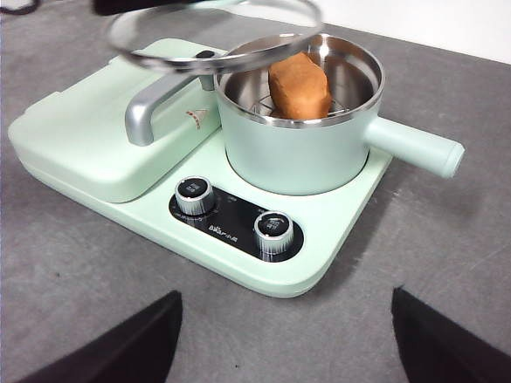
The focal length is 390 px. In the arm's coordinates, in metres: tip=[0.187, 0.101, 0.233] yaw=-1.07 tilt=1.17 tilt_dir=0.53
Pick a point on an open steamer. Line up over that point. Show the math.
Open steamer: at (301, 148)
Spot straight below the gripper: below the picture
Offset right in the picture ≈ 0.007 m
Offset up in the picture ≈ 0.207 m
Picture right, in the arm's axes = (cos(yaw), sin(yaw)) = (cos(-1.07), sin(-1.07)) = (0.480, -0.877)
Picture up, in the arm's axes = (-sin(yaw), cos(yaw)) = (0.877, 0.480)
Move = offset right × picture right + offset up × picture up = 0.007 × (0.480, -0.877) + 0.207 × (0.877, 0.480) = (0.185, 0.093) m
New position = tip + move = (0.187, 0.101) + (0.185, 0.093) = (0.372, 0.194) m
Length of the move = √(0.185² + 0.093²) = 0.207 m
Lined up before the move (within 0.02 m)? 0.207 ≥ 0.02, so no
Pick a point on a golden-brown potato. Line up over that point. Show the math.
Golden-brown potato: at (299, 85)
Spot straight below the gripper: below the picture
Offset right in the picture ≈ 0.007 m
Offset up in the picture ≈ 0.271 m
Picture right, in the arm's axes = (cos(yaw), sin(yaw)) = (cos(-1.07), sin(-1.07)) = (0.480, -0.877)
Picture up, in the arm's axes = (-sin(yaw), cos(yaw)) = (0.877, 0.480)
Move = offset right × picture right + offset up × picture up = 0.007 × (0.480, -0.877) + 0.271 × (0.877, 0.480) = (0.241, 0.124) m
New position = tip + move = (0.187, 0.101) + (0.241, 0.124) = (0.428, 0.225) m
Length of the move = √(0.241² + 0.124²) = 0.271 m
Lined up before the move (within 0.02 m)? 0.271 ≥ 0.02, so no
